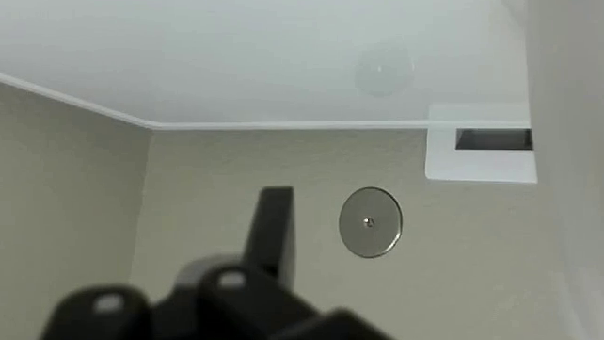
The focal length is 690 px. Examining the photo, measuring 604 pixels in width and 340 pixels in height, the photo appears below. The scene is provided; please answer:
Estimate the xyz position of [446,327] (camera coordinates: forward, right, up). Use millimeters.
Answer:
(981, 206, -223)

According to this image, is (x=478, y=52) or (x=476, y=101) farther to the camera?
(x=476, y=101)

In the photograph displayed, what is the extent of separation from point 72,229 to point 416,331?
533mm

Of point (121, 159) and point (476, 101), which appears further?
point (121, 159)

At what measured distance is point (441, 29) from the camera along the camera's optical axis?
54.0 centimetres

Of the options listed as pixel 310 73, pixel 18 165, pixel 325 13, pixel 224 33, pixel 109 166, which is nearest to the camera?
pixel 325 13

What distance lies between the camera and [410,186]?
1.017 meters

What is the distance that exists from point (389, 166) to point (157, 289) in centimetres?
46.9

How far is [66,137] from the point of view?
1.028 metres

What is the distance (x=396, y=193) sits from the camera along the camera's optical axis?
3.370ft

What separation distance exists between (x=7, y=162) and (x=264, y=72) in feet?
1.364

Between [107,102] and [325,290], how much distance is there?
428 mm

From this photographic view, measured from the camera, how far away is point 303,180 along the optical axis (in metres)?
1.103

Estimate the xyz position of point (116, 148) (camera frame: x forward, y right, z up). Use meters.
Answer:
(1.134, -0.298, 0.036)

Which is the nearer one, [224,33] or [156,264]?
[224,33]

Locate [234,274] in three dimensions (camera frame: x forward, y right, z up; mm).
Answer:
(118, -11, -17)

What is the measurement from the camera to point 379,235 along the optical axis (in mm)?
1036

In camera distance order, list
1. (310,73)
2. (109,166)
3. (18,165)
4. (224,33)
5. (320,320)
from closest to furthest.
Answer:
(320,320) → (224,33) → (310,73) → (18,165) → (109,166)

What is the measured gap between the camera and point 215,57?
0.692m

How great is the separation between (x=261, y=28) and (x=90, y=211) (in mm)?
614

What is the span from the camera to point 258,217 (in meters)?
0.143

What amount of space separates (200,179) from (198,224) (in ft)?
0.250

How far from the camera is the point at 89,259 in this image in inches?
43.55
